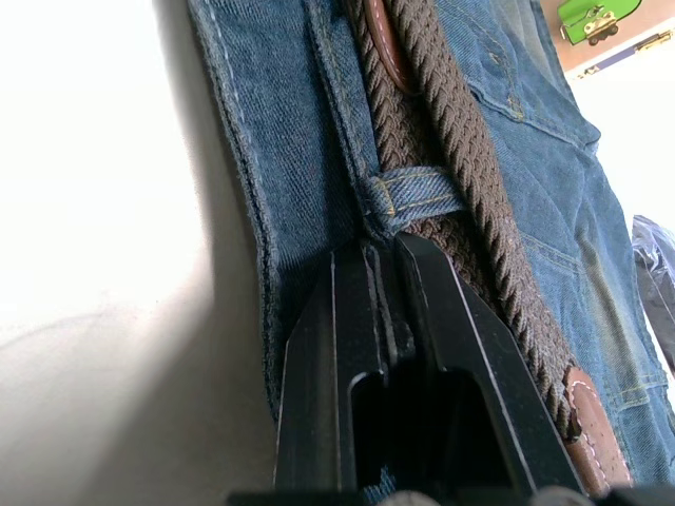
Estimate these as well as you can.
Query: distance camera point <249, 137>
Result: 91 millimetres
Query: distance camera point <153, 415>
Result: 77 millimetres
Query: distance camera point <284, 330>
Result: 80 millimetres
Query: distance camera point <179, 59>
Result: 103 millimetres
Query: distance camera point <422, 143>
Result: 104 millimetres
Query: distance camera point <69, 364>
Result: 72 millimetres
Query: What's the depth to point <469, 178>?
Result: 98 millimetres
